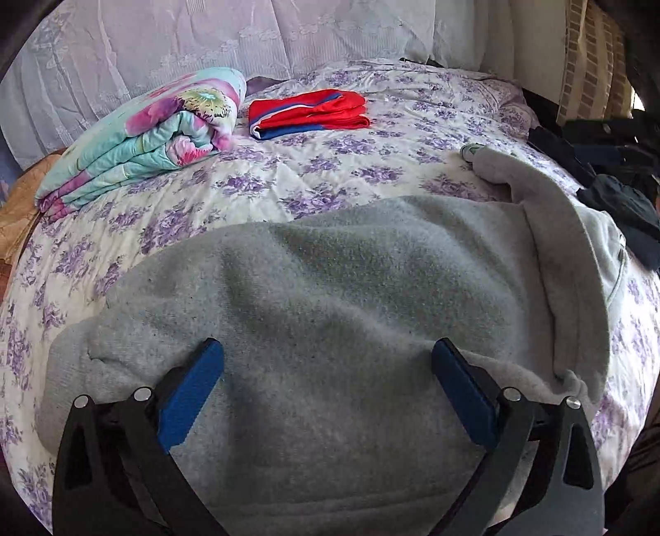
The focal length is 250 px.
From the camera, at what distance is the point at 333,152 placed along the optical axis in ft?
1.09

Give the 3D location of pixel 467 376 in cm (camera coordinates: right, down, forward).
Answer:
(5.2, 3.9, 7.8)

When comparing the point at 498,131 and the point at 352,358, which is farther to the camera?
the point at 498,131

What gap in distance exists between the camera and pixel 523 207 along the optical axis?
18.2 cm

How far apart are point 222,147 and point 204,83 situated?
0.544 feet

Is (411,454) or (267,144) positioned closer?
(411,454)

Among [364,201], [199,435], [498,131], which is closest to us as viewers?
[199,435]

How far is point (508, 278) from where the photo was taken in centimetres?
14.1

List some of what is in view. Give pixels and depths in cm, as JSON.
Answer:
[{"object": "bed", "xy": [371, 136], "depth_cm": 37.4}, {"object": "folded floral quilt", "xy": [140, 136], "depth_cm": 26.4}, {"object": "grey pants", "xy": [330, 288], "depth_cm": 13.0}]

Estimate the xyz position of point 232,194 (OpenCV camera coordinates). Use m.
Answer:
(-0.097, -0.078, 0.239)

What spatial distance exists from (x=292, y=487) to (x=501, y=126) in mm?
882

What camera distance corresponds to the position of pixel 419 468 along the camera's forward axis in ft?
0.27

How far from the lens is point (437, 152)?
339 mm

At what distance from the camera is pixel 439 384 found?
103 mm

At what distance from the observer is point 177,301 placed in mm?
109

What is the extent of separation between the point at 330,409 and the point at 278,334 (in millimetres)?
41

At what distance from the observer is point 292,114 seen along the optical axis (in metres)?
0.39

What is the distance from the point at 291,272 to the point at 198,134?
0.30 metres
